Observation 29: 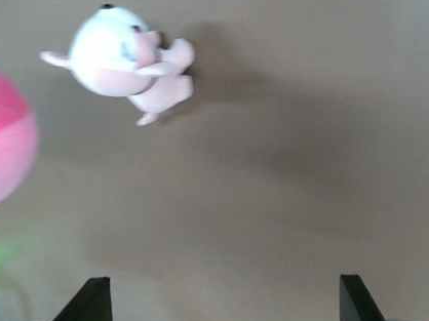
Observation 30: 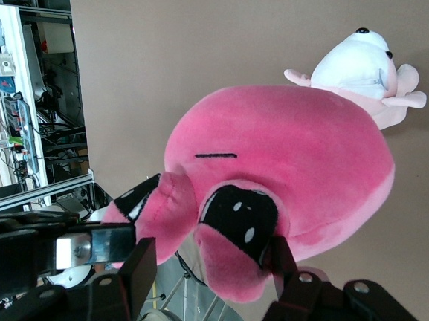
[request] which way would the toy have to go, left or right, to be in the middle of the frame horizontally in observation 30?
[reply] left
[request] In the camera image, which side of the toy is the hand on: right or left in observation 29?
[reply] right
